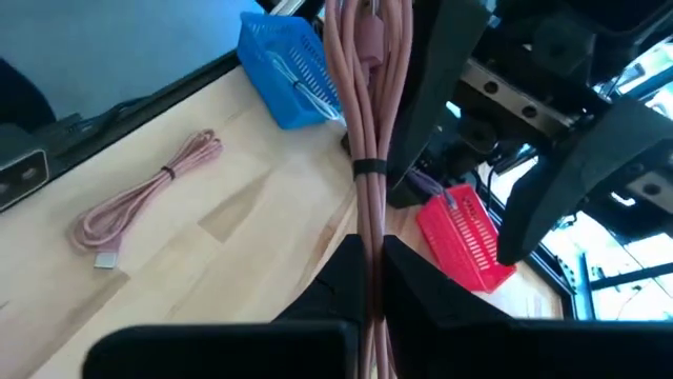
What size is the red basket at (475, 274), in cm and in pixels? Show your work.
Real size: about 14.7 cm
Edges: (441, 196), (490, 292)
Size in the image = sqrt((490 - 441)^2 + (292 - 196)^2) = 108 px
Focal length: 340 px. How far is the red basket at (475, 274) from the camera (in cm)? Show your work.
Distance = focal length * real size / size in the image = 340 * 14.7 / 108 = 46.3 cm
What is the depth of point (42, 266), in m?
0.24
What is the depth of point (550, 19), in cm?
14.1
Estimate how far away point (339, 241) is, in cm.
41.5
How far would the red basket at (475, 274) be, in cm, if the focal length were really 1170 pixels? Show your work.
Distance = focal length * real size / size in the image = 1170 * 14.7 / 108 = 159.2 cm
